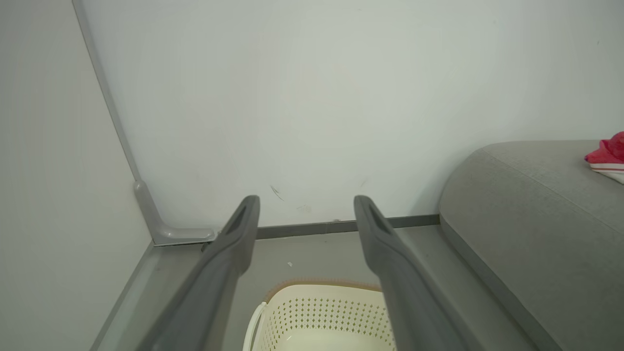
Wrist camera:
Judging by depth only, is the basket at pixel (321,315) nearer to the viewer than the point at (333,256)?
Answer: yes
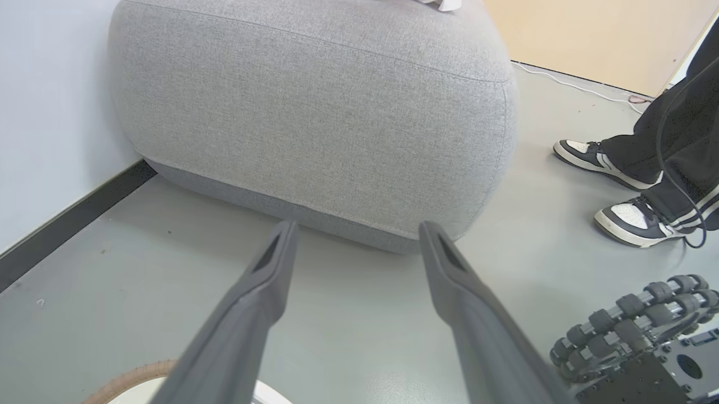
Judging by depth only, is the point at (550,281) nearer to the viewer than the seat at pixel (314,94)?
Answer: no
